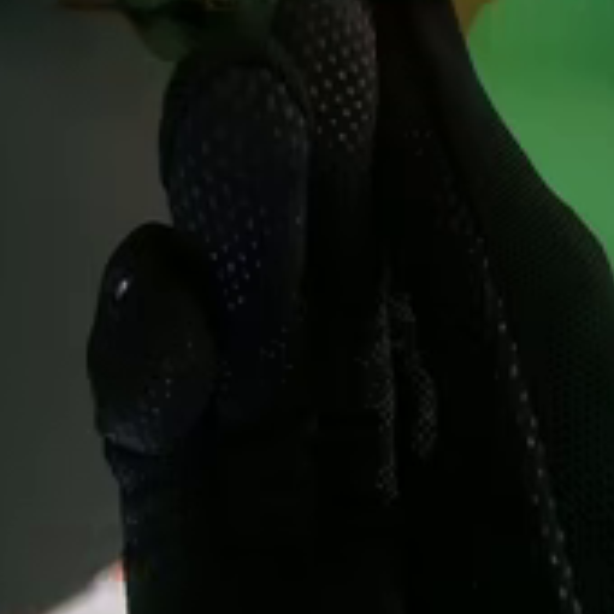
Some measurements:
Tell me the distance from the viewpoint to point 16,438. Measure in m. 0.193 metres
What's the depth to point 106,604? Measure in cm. 32.5 centimetres
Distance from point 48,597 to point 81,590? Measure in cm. 2.8 centimetres
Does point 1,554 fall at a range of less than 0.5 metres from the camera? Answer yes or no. Yes
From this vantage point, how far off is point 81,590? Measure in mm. 287 millimetres
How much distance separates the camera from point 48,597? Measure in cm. 26.1 centimetres
